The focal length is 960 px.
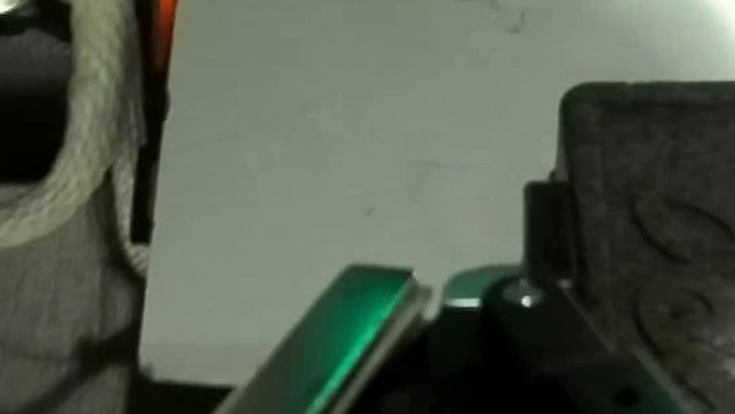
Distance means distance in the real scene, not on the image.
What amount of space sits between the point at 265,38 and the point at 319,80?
2.3 cm

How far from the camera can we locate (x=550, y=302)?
0.120 meters

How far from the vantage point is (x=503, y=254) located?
306 millimetres

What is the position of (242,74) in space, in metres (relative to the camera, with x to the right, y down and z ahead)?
(-0.040, -0.044, 0.328)

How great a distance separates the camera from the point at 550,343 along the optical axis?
0.354 ft

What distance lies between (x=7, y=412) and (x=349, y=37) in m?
1.122

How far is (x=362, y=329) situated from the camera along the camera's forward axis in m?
0.115

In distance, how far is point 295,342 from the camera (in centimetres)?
11.6

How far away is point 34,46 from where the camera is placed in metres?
0.400

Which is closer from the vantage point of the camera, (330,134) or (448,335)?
(448,335)

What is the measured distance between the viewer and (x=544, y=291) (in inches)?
4.81

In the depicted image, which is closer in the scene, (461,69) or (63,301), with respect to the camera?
(461,69)

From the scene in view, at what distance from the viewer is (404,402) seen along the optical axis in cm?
11.5

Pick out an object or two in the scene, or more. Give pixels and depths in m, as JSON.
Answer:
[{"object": "dark eraser", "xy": [723, 260], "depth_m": 0.144}]

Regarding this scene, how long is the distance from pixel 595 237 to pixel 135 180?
0.781ft

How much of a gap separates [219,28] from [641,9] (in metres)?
0.139

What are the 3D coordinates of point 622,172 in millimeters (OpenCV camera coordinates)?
(43, -6, 157)

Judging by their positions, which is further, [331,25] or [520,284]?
[331,25]
